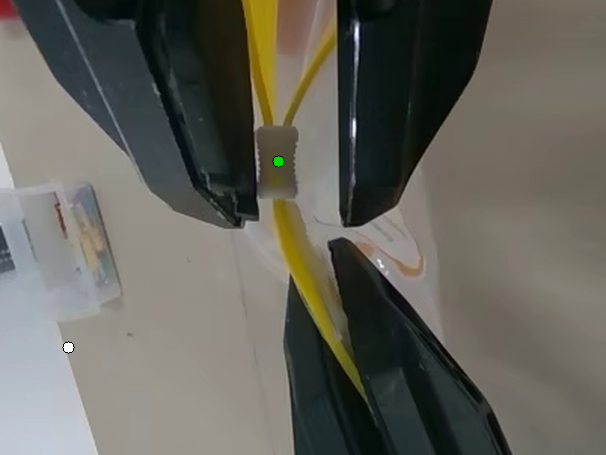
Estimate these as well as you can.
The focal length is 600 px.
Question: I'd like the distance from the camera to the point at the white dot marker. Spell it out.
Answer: Seventy-two centimetres

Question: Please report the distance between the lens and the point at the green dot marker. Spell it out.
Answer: Ten centimetres

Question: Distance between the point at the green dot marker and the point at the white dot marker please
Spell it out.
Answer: Seventy centimetres

